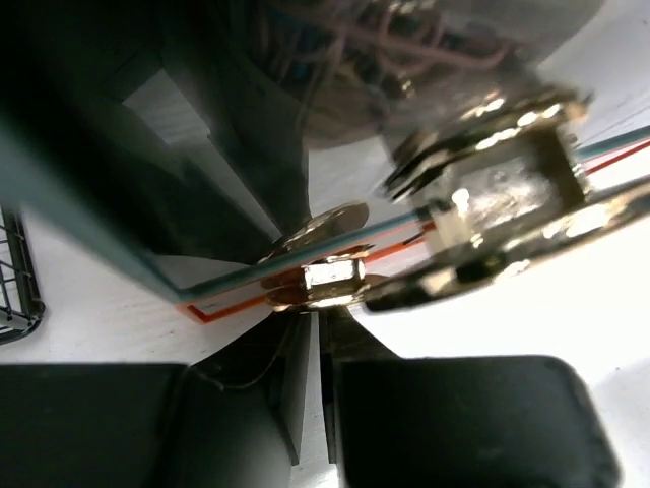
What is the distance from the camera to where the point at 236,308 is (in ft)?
0.46

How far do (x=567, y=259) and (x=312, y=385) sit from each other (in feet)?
0.44

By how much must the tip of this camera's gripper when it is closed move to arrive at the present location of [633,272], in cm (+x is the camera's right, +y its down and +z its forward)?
(15.8, -0.5, 4.6)

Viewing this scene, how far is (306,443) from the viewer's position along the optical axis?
5.59 inches

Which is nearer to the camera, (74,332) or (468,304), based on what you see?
(74,332)

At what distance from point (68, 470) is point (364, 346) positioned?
64 mm

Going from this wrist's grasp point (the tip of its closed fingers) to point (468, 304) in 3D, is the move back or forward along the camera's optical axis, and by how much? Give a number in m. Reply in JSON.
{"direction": "forward", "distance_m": 0.021}

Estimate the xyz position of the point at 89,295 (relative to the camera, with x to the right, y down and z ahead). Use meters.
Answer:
(-0.082, 0.016, 0.136)

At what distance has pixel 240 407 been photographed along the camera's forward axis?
0.171ft

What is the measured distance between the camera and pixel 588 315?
0.18 m

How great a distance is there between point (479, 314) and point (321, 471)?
9.0cm

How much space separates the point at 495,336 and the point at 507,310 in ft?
0.04

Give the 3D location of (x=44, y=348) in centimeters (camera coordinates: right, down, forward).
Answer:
(-9.4, 3.2, 13.0)

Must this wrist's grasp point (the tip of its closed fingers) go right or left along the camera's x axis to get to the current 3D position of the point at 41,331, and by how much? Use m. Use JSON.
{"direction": "left", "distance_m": 0.089}

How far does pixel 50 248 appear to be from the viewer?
0.446 ft

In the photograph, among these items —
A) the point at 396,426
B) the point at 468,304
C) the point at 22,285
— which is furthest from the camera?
the point at 468,304

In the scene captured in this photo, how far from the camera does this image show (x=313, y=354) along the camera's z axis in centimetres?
15.0

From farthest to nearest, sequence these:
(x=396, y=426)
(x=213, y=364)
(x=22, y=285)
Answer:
(x=22, y=285) → (x=213, y=364) → (x=396, y=426)

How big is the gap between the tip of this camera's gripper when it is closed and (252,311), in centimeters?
2.3

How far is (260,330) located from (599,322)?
0.17 meters

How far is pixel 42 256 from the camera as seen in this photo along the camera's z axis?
13.5cm

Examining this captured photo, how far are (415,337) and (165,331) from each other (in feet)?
0.31

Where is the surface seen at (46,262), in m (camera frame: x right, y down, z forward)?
(-0.097, 0.004, 0.135)

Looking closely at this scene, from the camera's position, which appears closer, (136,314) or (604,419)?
(136,314)

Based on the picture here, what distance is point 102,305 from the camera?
13.6 cm

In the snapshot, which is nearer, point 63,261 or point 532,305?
point 63,261

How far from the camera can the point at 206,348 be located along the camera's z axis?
0.14m
